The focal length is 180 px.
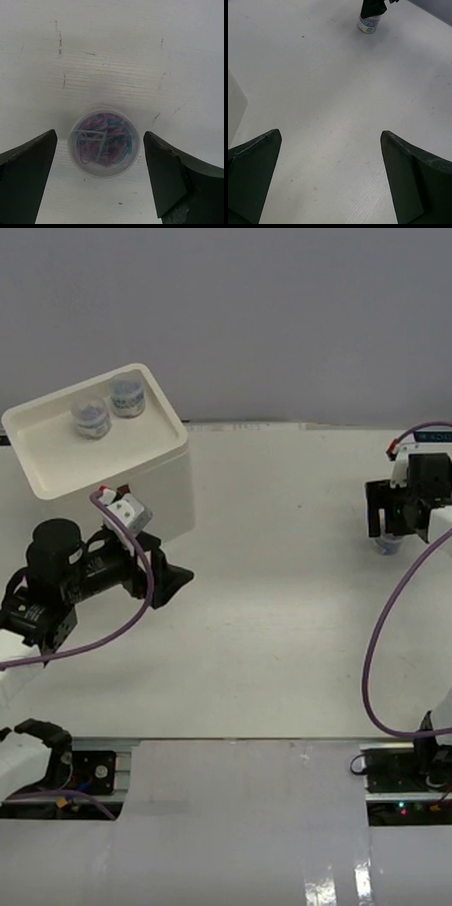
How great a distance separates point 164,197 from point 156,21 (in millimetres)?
170

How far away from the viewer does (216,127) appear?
0.213 m

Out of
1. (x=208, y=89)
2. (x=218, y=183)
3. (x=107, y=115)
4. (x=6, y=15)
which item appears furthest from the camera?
(x=208, y=89)

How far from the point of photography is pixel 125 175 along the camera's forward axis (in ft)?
0.697

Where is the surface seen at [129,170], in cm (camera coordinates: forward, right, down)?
(21.2, 2.0, 6.8)

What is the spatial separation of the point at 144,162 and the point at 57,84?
132mm

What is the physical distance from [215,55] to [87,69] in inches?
5.49

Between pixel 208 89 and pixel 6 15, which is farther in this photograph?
pixel 208 89

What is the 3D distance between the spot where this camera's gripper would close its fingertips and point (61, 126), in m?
0.068

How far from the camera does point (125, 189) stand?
21.5 cm

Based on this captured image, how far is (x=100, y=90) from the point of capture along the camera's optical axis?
0.648ft

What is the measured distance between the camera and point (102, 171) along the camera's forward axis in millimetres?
140

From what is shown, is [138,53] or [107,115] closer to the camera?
[107,115]

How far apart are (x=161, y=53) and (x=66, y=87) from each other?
10.7 centimetres

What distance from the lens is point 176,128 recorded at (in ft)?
0.688

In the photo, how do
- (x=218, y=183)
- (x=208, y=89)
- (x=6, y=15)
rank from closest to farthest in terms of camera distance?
(x=218, y=183)
(x=6, y=15)
(x=208, y=89)

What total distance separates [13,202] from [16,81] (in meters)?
0.143

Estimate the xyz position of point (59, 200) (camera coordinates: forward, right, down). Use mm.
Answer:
(210, -62, 103)

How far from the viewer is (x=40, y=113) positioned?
0.196 meters

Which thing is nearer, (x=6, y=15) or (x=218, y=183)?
(x=218, y=183)

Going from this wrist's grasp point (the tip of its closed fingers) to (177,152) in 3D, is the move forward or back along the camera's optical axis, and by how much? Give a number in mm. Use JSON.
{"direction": "back", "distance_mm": 49}

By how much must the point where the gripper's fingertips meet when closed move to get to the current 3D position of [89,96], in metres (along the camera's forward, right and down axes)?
(0.048, -0.014, -0.035)

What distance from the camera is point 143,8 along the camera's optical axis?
190 millimetres

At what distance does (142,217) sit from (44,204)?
4.65 inches

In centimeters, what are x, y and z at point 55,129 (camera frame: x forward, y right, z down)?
(19.9, -6.2, 1.9)

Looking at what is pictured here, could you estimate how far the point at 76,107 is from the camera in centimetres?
19.8

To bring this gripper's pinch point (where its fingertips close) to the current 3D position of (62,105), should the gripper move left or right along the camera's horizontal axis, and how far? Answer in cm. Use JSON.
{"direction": "left", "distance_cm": 4.3}
